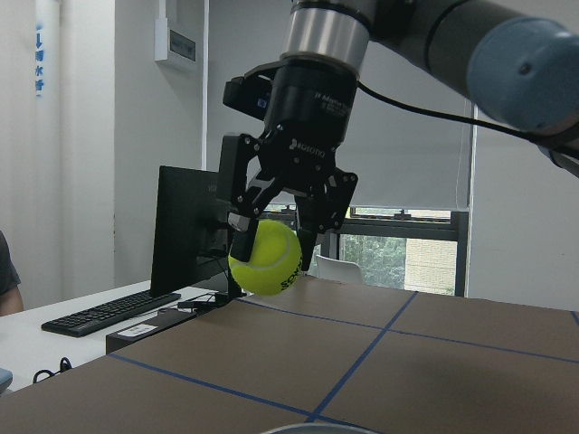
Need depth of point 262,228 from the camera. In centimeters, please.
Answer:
Approximately 34 centimeters.
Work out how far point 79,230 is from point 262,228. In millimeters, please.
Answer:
It comes to 2252 millimeters.
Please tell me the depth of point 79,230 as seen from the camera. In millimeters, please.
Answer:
That's 2293 millimeters.
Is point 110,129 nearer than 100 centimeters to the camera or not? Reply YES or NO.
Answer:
NO
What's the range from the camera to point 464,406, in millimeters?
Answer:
The depth is 598 millimeters.
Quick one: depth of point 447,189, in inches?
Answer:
Somewhere near 91 inches.
